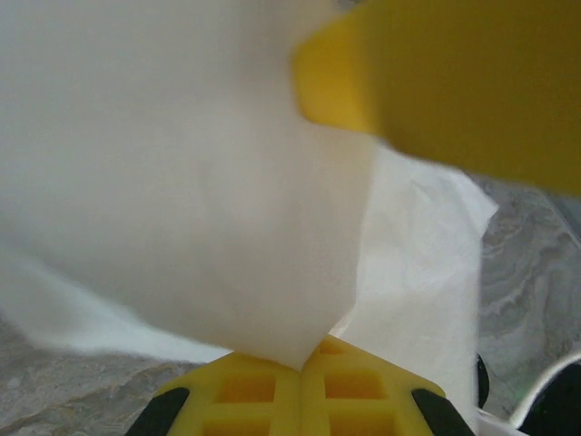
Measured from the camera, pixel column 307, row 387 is 6.3 cm away.
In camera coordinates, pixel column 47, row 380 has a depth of 36.8 cm.
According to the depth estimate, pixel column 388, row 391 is 6.3 cm from the camera.
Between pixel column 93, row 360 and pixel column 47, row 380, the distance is 4.5 cm.
